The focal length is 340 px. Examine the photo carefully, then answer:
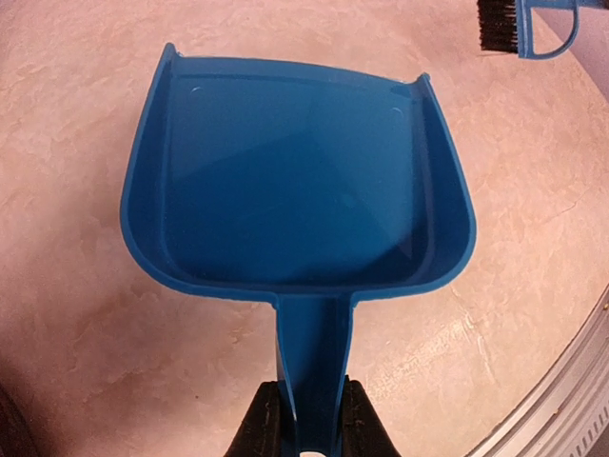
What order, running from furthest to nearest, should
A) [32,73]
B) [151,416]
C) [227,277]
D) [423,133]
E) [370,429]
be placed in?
[32,73]
[151,416]
[423,133]
[227,277]
[370,429]

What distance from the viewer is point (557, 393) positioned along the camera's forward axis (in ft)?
0.706

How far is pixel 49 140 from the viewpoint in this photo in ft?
0.718

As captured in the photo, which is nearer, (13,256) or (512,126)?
(13,256)

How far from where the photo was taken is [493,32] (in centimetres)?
19.4

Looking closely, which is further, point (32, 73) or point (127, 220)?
point (32, 73)

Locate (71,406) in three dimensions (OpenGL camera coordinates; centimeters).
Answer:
(-16.4, -12.4, -17.3)

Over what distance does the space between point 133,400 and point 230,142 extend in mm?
179

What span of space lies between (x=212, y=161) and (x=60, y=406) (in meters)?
0.213

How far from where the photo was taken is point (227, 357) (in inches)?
7.84

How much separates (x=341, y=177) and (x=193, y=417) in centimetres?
17.5

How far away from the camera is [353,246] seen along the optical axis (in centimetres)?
12.0

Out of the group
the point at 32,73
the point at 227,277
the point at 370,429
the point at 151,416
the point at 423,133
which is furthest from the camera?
the point at 32,73

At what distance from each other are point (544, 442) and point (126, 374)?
34.4 cm

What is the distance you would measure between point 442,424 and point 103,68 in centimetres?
40.4

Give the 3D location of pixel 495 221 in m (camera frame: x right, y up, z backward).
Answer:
(0.157, 0.006, -0.248)

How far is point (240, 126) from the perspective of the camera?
12.7 centimetres

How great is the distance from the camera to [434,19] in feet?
1.001

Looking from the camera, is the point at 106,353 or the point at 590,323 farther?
the point at 590,323

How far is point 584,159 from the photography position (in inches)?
11.32

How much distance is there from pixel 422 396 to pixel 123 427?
208 millimetres

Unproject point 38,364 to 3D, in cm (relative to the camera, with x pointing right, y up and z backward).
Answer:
(-19.4, -9.8, -17.7)

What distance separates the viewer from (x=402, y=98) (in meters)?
0.142
